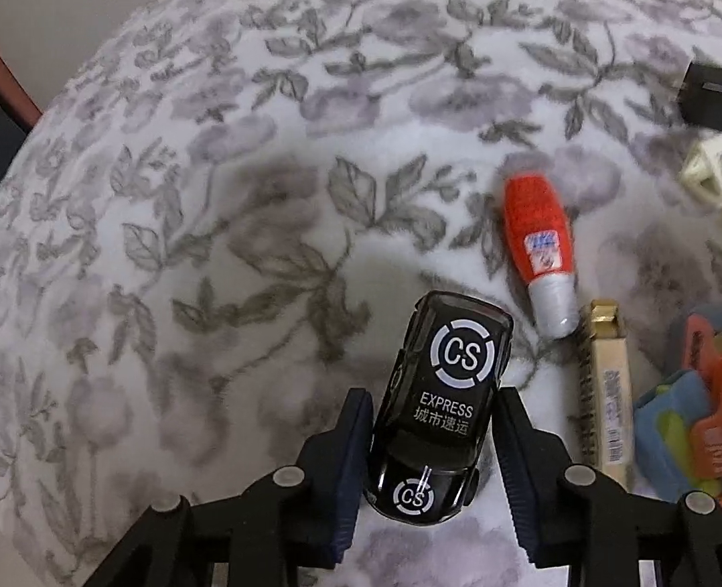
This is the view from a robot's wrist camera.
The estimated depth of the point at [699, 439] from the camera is 10.8 cm.
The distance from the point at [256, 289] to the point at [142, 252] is 9.9 cm.
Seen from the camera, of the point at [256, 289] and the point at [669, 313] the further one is the point at [256, 289].
